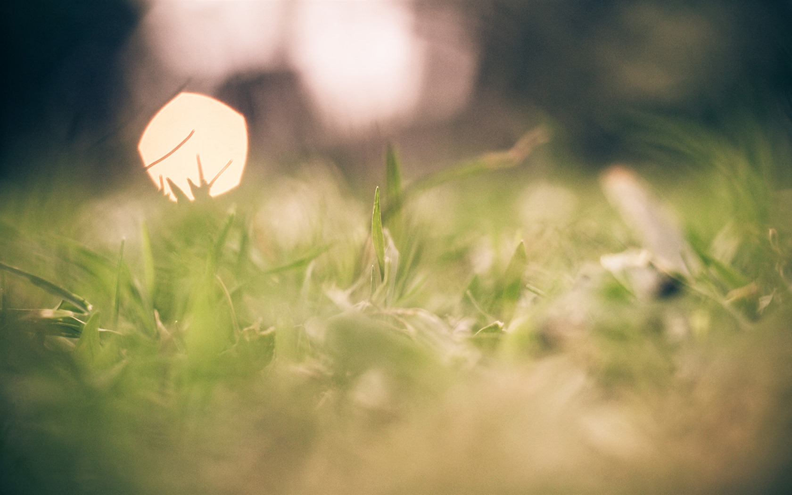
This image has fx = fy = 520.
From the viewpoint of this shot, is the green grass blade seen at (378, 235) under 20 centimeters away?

yes

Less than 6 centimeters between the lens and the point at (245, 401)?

no

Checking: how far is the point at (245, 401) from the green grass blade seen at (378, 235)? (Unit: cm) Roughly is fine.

6 centimeters

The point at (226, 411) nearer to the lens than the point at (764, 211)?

yes

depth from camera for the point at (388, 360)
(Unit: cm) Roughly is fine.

13 centimeters

